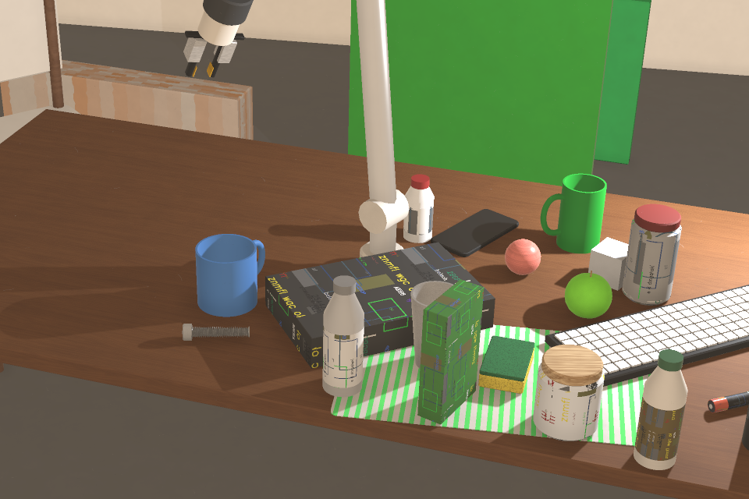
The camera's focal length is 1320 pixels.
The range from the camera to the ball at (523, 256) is 2.06 meters.
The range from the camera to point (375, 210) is 2.02 meters.
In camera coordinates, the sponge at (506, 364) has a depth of 1.82 meters.
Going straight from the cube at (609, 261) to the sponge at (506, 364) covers 0.32 meters.
